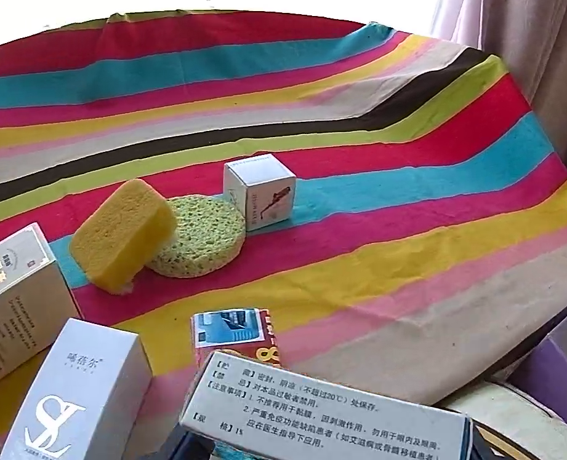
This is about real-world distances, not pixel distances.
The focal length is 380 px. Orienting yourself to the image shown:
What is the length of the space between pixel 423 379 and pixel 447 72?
48.0 centimetres

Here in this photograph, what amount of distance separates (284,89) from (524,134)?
0.368 meters

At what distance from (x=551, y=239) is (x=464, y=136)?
0.638 ft

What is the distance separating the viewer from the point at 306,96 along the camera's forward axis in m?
0.582

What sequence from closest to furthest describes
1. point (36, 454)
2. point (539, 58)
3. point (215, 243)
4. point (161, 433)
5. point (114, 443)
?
point (36, 454) → point (114, 443) → point (161, 433) → point (215, 243) → point (539, 58)

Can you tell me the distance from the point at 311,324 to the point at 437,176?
0.283m

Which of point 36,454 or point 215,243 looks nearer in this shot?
point 36,454

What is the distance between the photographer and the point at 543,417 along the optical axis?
0.159 metres

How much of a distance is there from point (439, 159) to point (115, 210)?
0.395 m

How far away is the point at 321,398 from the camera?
0.086 metres

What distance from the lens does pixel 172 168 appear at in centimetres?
36.3

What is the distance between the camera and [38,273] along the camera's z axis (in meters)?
0.166

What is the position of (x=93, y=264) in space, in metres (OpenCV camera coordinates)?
(-0.113, 0.015, 0.206)

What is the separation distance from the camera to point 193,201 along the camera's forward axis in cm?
28.7

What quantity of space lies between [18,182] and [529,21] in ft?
2.290

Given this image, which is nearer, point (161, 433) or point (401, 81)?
point (161, 433)

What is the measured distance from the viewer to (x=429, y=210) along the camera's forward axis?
0.346 m

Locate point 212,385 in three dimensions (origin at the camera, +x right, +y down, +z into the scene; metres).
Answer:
(-0.019, 0.039, 0.090)

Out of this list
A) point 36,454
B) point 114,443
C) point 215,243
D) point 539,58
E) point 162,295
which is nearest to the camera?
point 36,454

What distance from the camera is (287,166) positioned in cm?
38.3

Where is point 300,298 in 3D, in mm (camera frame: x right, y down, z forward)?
(10, 43, 234)

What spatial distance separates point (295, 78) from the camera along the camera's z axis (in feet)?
2.012

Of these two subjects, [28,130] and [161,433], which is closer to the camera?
[161,433]
